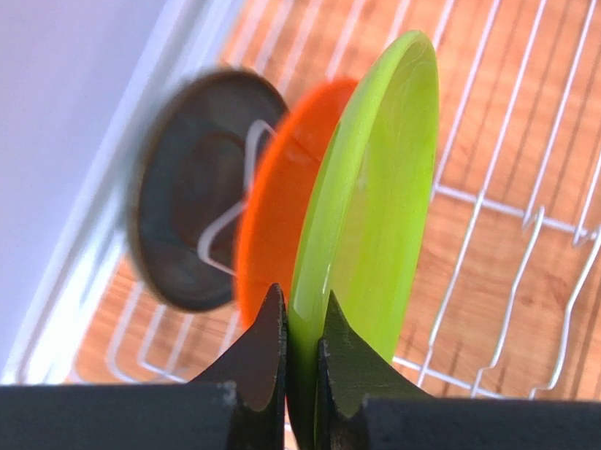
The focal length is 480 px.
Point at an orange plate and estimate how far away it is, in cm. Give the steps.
Position in the image: (286, 176)
Opposite edges: (243, 324), (319, 86)
Apparent span = sqrt((319 - 243)^2 + (324 - 86)^2) = 250 px
True span: about 10.4 cm
Depth = focal length * true span / apparent span = 480 * 10.4 / 250 = 20.0 cm
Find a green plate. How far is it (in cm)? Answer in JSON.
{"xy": [367, 208], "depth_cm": 18.5}
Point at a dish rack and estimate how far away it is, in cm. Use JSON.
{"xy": [594, 216], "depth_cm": 31.0}
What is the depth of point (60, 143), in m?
0.343
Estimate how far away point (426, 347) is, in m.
0.307
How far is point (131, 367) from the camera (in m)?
0.329
